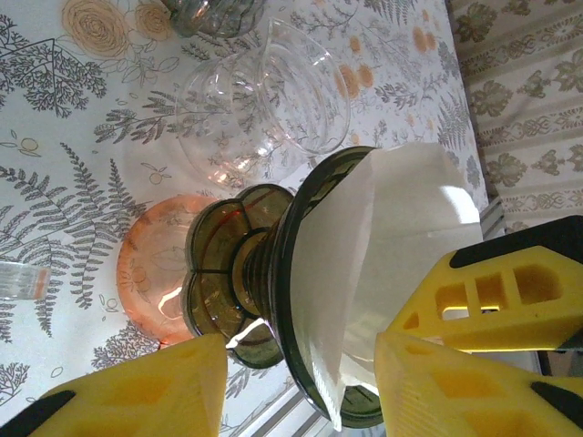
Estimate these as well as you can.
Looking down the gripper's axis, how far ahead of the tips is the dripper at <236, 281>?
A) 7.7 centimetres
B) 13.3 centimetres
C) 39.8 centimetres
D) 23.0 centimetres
A)
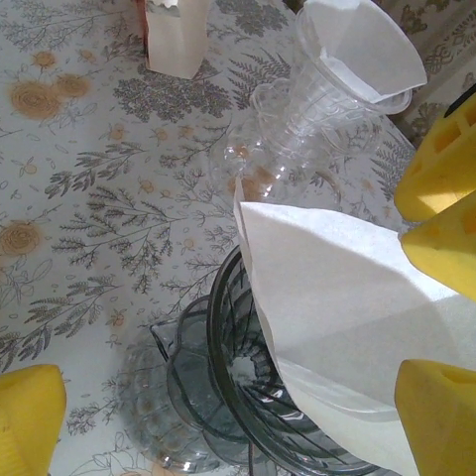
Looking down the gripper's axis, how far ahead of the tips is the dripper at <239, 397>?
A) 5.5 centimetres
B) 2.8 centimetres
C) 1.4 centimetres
B)
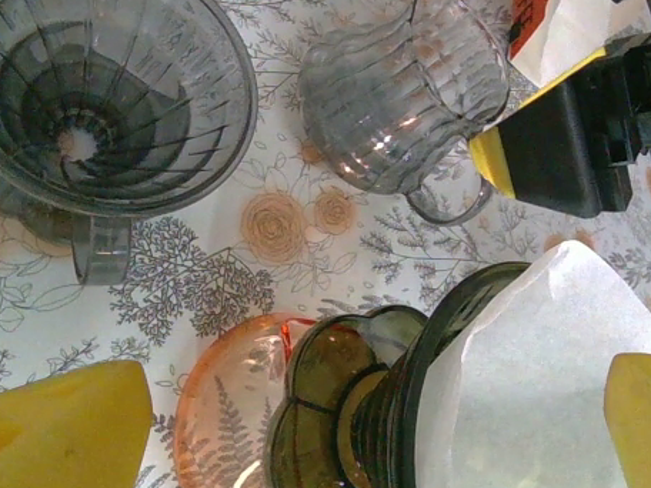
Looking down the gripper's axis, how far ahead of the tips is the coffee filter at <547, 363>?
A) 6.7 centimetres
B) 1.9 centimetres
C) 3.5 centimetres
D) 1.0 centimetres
A)
